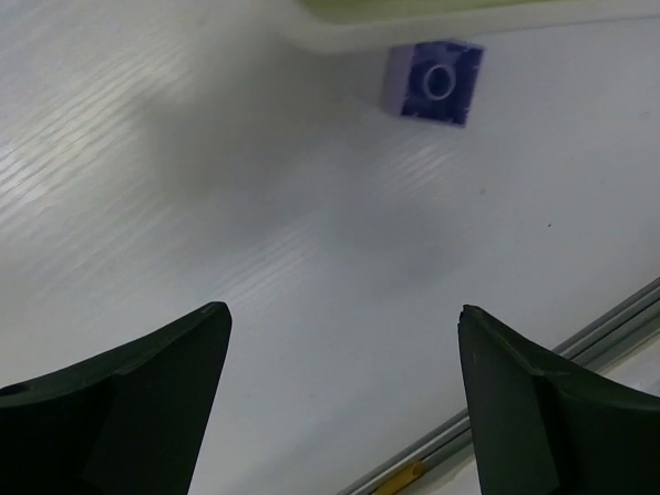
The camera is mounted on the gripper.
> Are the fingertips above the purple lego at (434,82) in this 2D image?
No
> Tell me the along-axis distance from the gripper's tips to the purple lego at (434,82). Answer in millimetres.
82 mm
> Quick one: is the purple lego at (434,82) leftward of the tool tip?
No
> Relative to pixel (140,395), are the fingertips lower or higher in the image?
Higher
